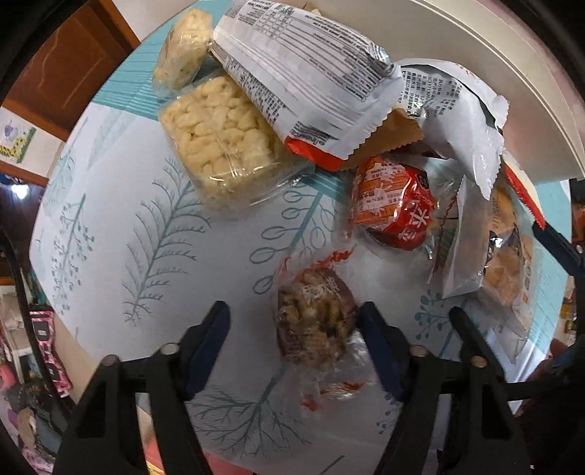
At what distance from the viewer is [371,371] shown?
0.365 ft

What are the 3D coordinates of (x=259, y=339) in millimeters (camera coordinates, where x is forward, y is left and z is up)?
(115, 17, -50)

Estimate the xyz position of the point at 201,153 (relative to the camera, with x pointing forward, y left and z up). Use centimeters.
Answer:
(9.1, 4.1, 4.3)

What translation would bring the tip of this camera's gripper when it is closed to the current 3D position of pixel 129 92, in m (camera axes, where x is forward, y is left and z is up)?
(0.003, 0.156, 0.185)

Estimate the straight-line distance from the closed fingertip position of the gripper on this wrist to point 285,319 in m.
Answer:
0.040

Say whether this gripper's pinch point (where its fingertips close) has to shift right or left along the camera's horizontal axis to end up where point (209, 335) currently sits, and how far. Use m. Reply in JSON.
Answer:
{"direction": "left", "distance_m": 0.033}

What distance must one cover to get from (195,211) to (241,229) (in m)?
0.031

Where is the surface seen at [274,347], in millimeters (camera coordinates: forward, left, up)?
(114, 9, -55)

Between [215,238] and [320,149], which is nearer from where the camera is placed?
[320,149]

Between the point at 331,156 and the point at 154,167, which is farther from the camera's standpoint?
the point at 154,167

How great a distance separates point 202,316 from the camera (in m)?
0.117

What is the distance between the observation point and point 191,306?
117mm

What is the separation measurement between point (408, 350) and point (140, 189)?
174 mm

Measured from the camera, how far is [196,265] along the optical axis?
0.119m

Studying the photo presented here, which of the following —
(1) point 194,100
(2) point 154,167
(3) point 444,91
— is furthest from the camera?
(2) point 154,167

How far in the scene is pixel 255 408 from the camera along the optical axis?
0.112 metres

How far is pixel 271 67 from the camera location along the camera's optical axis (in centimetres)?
6.5

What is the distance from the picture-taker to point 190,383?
2.40 inches

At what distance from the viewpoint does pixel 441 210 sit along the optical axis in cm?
11.7

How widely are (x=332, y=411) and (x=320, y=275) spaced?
0.091 m

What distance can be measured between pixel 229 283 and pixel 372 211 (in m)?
0.081

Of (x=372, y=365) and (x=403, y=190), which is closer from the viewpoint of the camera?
(x=403, y=190)

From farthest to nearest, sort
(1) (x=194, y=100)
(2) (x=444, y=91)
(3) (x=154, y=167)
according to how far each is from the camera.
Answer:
1. (3) (x=154, y=167)
2. (1) (x=194, y=100)
3. (2) (x=444, y=91)

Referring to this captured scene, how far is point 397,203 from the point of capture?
8.8cm

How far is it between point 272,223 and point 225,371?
0.091 metres

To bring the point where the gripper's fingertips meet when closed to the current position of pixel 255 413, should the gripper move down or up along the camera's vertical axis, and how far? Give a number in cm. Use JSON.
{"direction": "down", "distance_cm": 6.9}

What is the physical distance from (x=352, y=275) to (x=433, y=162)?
94 millimetres
